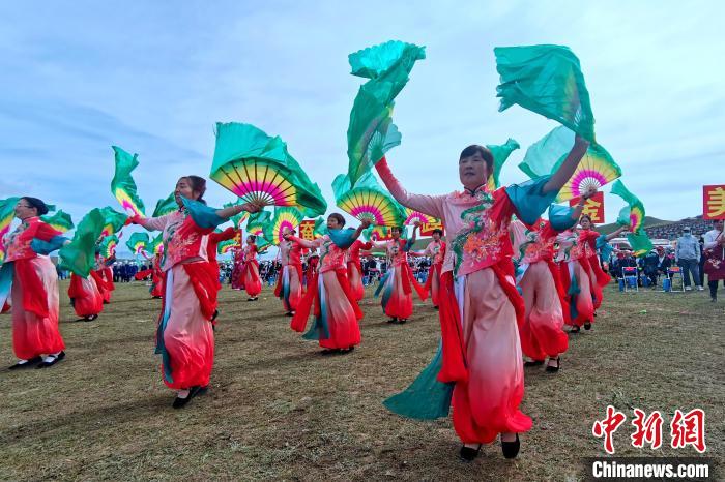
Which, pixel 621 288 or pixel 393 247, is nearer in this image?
pixel 393 247

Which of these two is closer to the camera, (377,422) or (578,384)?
(377,422)

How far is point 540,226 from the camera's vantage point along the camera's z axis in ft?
19.8

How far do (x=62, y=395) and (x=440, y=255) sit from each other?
715cm

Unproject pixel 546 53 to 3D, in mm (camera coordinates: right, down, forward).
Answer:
(1032, -1055, 2562)

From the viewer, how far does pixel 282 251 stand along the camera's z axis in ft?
39.4

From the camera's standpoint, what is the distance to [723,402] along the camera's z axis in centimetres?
379

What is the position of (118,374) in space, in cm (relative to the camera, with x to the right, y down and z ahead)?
(-301, 166, 564)

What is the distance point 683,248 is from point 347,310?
1219cm

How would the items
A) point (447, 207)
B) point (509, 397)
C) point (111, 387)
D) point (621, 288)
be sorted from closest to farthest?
point (509, 397) < point (447, 207) < point (111, 387) < point (621, 288)

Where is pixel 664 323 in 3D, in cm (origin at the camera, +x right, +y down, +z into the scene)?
(525, 143, 795)

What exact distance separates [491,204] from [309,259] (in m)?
11.1

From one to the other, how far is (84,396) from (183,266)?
1.81 metres

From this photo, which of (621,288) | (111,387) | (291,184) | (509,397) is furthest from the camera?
(621,288)

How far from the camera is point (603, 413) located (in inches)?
144

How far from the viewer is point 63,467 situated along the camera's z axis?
3078 millimetres

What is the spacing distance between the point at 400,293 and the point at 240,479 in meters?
6.98

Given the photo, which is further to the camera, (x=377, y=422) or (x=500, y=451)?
(x=377, y=422)

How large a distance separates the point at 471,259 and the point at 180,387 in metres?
2.98

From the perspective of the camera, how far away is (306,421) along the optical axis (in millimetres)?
3705

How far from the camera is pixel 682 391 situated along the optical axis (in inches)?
161

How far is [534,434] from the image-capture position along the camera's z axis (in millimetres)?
3250

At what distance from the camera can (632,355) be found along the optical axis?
5590 mm
